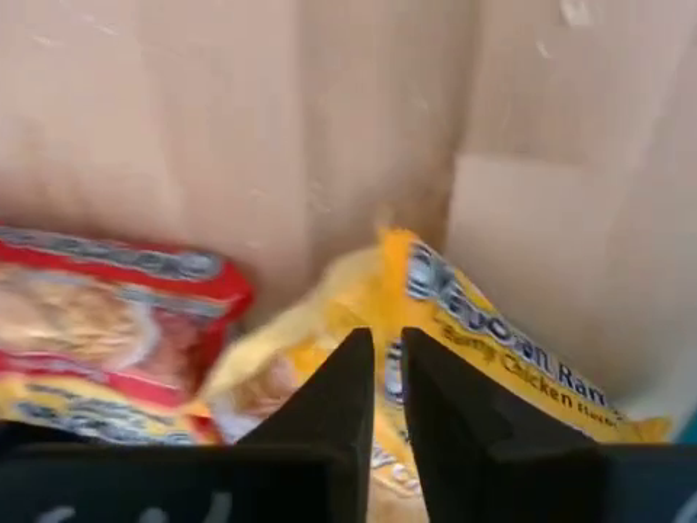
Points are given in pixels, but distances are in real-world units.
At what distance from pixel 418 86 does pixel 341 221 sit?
0.049m

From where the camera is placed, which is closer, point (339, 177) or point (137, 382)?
point (339, 177)

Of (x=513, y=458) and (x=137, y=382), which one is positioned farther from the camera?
(x=137, y=382)

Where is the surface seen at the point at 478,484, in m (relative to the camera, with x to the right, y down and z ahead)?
(0.018, 0.030, 0.063)

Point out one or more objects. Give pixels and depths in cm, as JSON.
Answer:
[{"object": "yellow packet", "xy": [508, 374], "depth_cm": 12.9}, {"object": "red packet", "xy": [60, 313], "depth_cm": 17.2}]

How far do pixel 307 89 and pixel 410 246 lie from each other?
0.054 metres

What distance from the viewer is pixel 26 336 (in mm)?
175

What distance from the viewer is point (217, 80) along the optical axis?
0.138 meters

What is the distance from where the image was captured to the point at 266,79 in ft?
0.440

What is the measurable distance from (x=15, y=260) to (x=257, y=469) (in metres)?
0.173

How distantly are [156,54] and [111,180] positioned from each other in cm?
5.4

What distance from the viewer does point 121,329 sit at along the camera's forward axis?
0.171 m

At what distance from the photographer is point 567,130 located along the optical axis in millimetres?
122

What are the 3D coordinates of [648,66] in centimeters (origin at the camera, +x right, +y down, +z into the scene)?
(7.0, -4.6, 11.0)

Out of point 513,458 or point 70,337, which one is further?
point 70,337

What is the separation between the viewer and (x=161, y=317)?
166 millimetres

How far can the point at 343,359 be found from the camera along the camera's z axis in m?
0.086

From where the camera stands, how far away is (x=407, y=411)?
10.0cm
